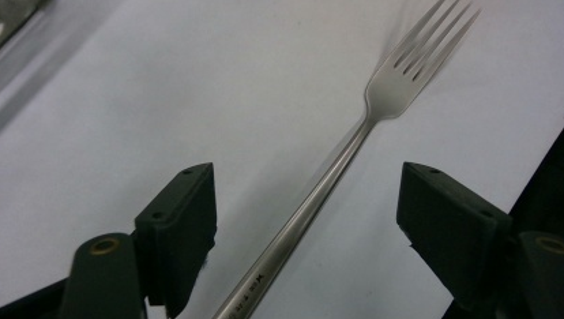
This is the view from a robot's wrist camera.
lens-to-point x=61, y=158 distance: 14 centimetres
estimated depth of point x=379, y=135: 15 centimetres
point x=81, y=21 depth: 15 centimetres
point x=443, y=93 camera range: 15 centimetres
